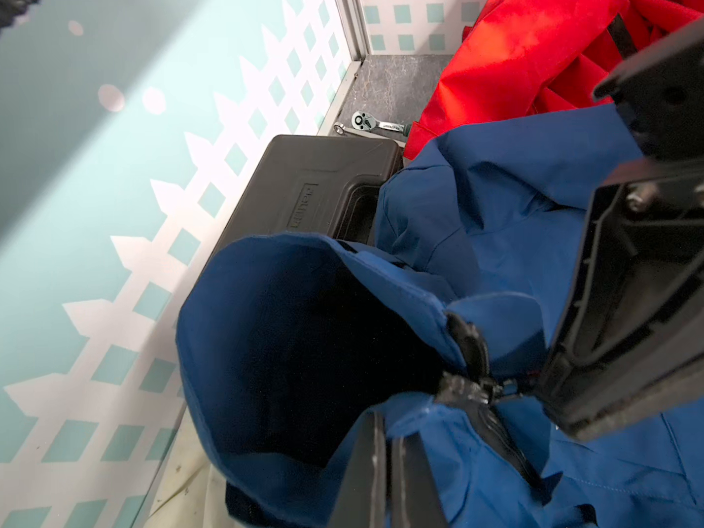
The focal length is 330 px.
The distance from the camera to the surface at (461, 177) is 318 millimeters.
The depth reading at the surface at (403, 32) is 587 millimeters.
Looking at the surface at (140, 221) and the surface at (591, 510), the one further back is the surface at (140, 221).
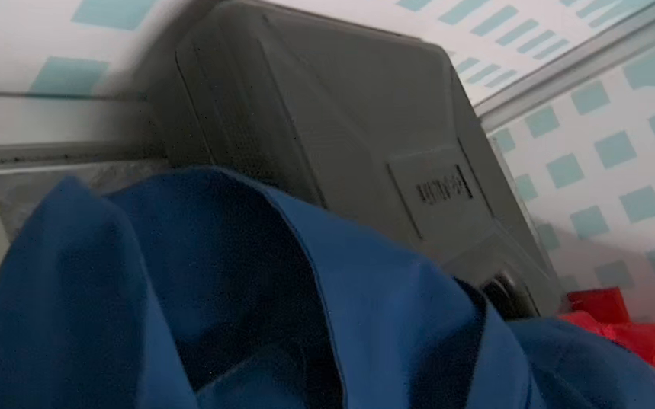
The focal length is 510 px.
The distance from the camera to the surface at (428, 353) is 162 millimeters.
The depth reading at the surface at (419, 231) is 239 millimeters.
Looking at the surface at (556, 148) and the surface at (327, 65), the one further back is the surface at (556, 148).
